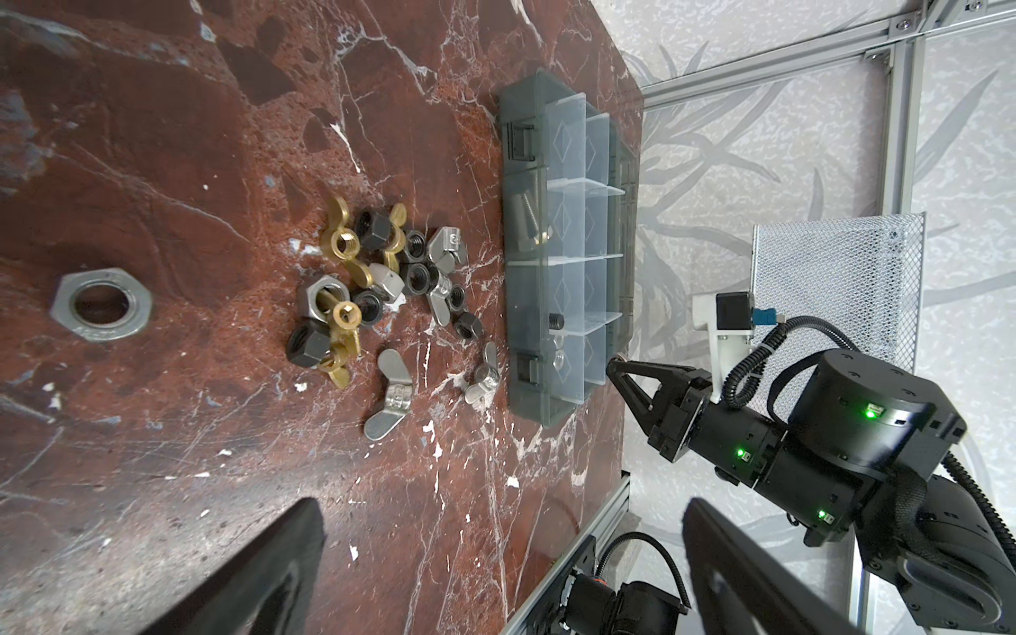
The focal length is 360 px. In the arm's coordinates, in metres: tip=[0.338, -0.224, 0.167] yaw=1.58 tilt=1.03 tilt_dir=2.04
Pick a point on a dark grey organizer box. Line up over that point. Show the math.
Dark grey organizer box: at (569, 186)
Going straight down, the gripper lands at: (255, 410)
Error right in the image ≈ 0.262 m
Error up in the image ≈ 0.152 m
Image right, in the arm's axes = (cos(yaw), sin(yaw)) = (cos(1.58), sin(1.58)) = (-0.009, 1.000)
Image up, in the arm's axes = (-sin(yaw), cos(yaw)) = (-1.000, -0.009)
Move = error right * image right + error up * image up = 0.262 * (-0.009, 1.000) + 0.152 * (-1.000, -0.009) = (-0.154, 0.261) m
New position = tip + move = (0.338, -0.224) + (-0.154, 0.261) = (0.184, 0.037) m
Distance to move = sqrt((-0.154)^2 + 0.261^2) = 0.303 m
Lined up before the move (within 0.02 m)? 0.303 >= 0.02, so no
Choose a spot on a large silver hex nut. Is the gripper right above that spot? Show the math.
Large silver hex nut: at (121, 289)
Going straight down, the gripper lands at: (255, 410)
Error right in the image ≈ -0.045 m
Error up in the image ≈ 0.057 m
Image right, in the arm's axes = (cos(yaw), sin(yaw)) = (cos(1.58), sin(1.58)) = (-0.009, 1.000)
Image up, in the arm's axes = (-sin(yaw), cos(yaw)) = (-1.000, -0.009)
Move = error right * image right + error up * image up = -0.045 * (-0.009, 1.000) + 0.057 * (-1.000, -0.009) = (-0.057, -0.046) m
New position = tip + move = (0.338, -0.224) + (-0.057, -0.046) = (0.281, -0.270) m
Distance to move = sqrt((-0.057)^2 + (-0.046)^2) = 0.073 m
Lined up (within 0.02 m)? 0.073 >= 0.02, so no
